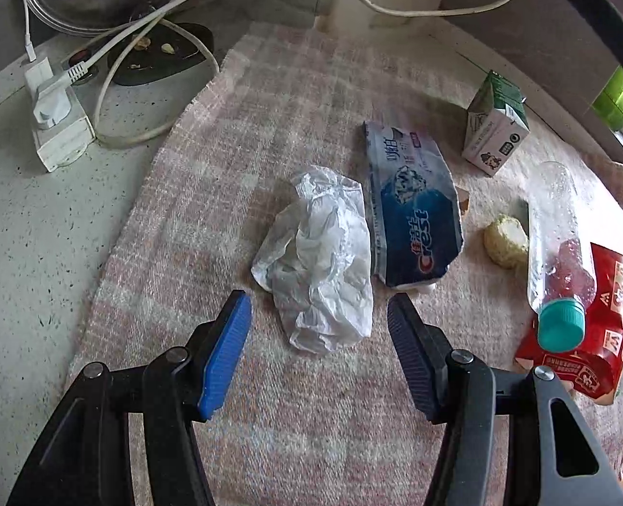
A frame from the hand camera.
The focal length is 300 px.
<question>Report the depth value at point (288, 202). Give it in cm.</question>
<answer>19.0 centimeters</answer>
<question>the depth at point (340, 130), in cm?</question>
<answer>22.8 centimeters</answer>
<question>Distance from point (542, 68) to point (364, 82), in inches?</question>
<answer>14.3 inches</answer>
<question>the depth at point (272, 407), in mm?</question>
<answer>136 millimeters</answer>
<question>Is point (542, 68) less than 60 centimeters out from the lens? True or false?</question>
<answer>true</answer>
